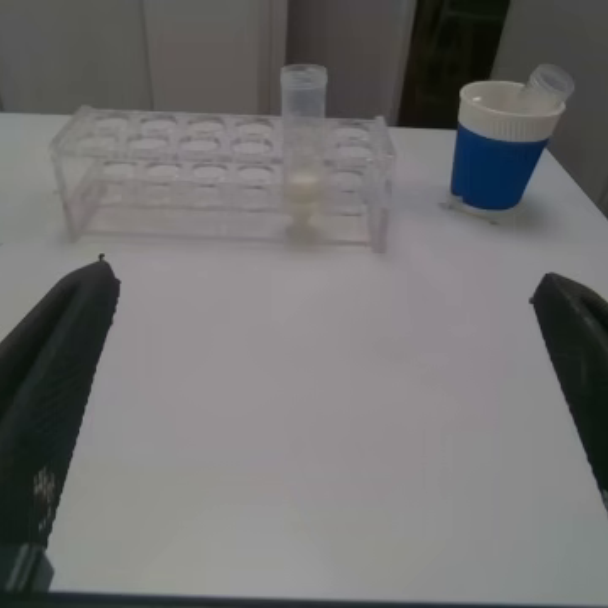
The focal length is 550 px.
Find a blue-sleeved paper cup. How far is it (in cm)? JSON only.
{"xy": [504, 134], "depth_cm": 40.4}
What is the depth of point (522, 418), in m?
0.29
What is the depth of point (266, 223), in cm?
41.8
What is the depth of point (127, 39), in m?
1.28
